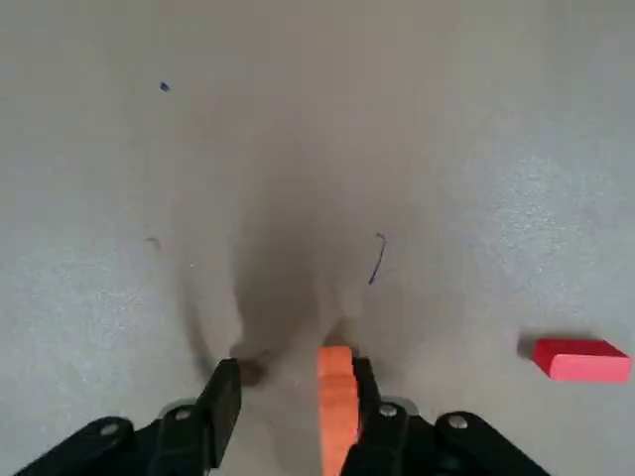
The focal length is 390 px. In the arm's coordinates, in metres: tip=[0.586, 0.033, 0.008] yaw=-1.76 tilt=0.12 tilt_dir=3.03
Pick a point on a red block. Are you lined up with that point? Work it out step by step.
Red block: pixel (568, 359)
Where the gripper would land: (298, 369)
Offset right in the image ≈ 0.105 m
Offset up in the image ≈ 0.008 m
Image right, in the arm's axes = (cos(yaw), sin(yaw)) = (cos(-1.76), sin(-1.76)) = (-0.188, -0.982)
Image up, in the arm's axes = (-sin(yaw), cos(yaw)) = (0.982, -0.188)
Move = offset right × image right + offset up × image up = 0.105 × (-0.188, -0.982) + 0.008 × (0.982, -0.188) = (-0.012, -0.105) m
Goal = tip + move = (0.586, 0.033) + (-0.012, -0.105) = (0.574, -0.072) m
Length of the move = √((-0.012)² + (-0.105)²) = 0.106 m
Lined up (within 0.02 m)? 0.106 ≥ 0.02, so no
